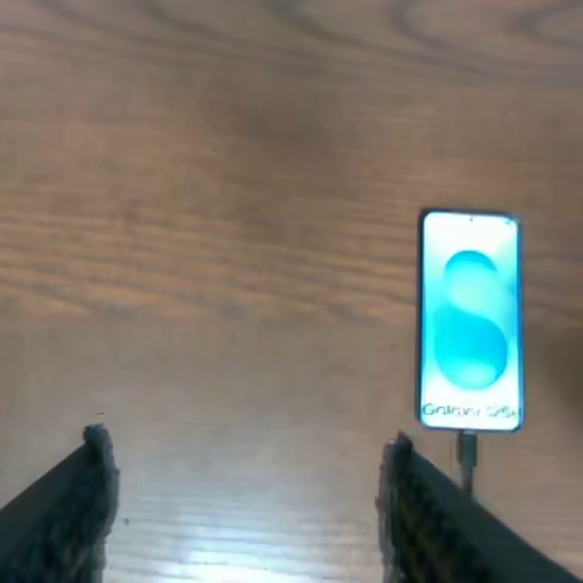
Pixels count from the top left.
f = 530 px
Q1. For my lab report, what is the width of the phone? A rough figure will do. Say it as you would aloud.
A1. Three inches

